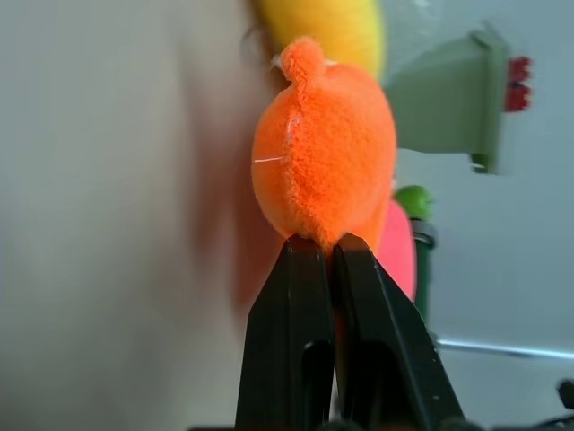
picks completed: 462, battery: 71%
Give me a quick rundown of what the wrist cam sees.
A black two-finger gripper is at the bottom of the frame, with a fuzzy orange plush item at its tips. Around it are blurry yellow, pink and green items, plus a pale green container with something red at its edge. The surface on the left is plain and light-colored.
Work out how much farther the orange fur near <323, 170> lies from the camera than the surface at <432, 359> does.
That's about 26mm.
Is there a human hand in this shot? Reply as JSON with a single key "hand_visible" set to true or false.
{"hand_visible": false}
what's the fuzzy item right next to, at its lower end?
The black gripper fingertips
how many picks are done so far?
462 picks have been completed.
